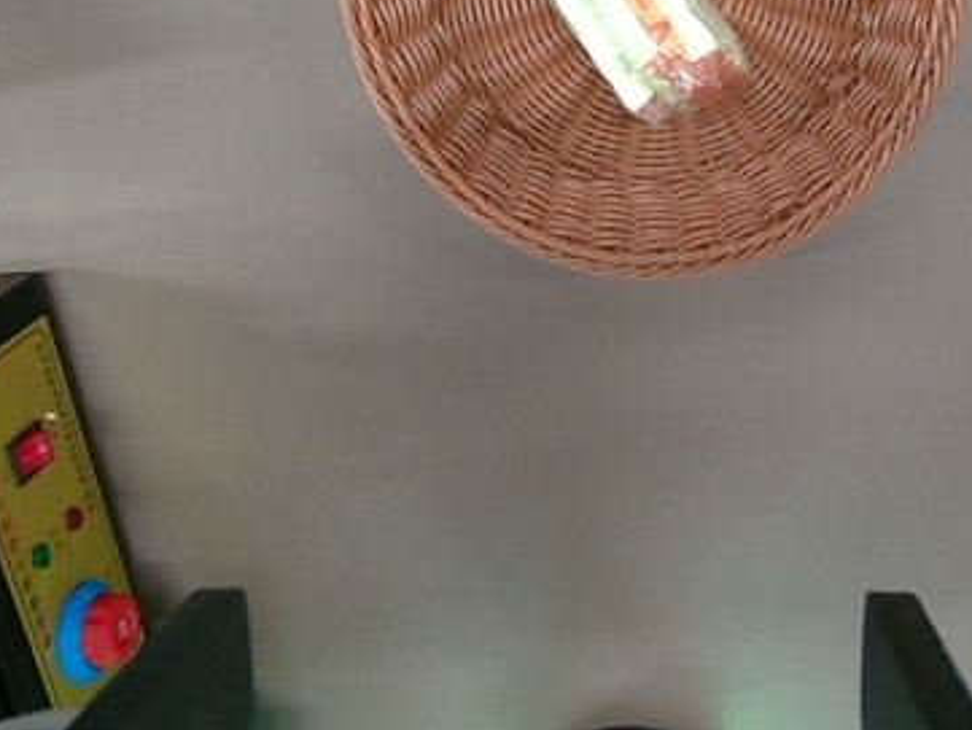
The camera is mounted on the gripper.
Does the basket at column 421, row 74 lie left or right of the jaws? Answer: left
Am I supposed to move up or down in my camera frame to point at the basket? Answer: up
